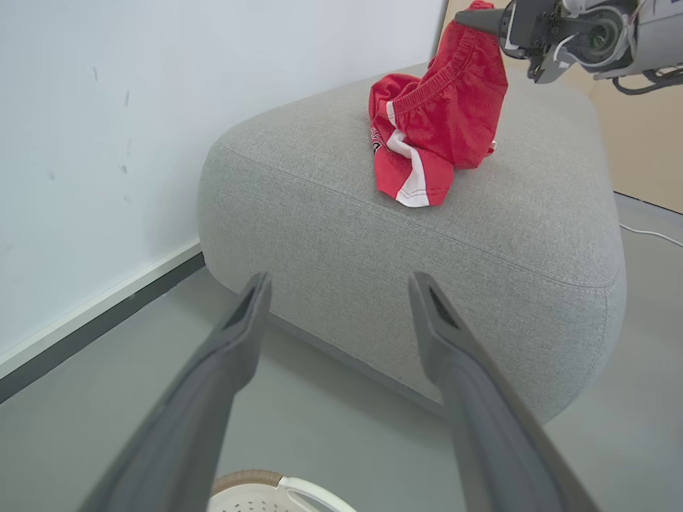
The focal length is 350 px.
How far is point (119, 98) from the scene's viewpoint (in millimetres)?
450

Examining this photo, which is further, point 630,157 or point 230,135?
point 630,157

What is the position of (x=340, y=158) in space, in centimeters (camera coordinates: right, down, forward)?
(-0.1, -11.8, 42.0)

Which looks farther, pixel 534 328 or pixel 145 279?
pixel 145 279

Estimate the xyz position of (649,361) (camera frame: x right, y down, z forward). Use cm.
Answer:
(60.5, 20.7, 64.8)

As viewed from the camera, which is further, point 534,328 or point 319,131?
point 319,131

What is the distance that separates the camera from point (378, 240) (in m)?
0.382

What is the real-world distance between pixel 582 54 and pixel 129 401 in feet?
2.202

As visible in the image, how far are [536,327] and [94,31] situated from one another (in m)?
0.593

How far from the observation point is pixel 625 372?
0.623m

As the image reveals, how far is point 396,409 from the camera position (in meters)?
0.520

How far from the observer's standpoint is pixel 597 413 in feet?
1.805

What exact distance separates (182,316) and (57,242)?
8.61 inches

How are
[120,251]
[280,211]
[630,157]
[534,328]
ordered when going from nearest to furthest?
[534,328]
[280,211]
[120,251]
[630,157]

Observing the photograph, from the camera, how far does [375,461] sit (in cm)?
46.0

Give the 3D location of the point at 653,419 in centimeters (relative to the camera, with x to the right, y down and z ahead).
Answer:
(53.0, 27.7, 55.0)

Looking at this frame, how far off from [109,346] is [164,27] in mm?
480

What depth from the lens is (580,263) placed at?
13.47 inches

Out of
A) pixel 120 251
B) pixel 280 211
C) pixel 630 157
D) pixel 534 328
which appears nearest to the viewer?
pixel 534 328

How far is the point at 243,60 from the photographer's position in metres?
0.610

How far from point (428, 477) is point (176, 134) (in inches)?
24.96

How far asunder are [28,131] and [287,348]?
444 mm

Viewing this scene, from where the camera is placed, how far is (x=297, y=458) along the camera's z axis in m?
0.452
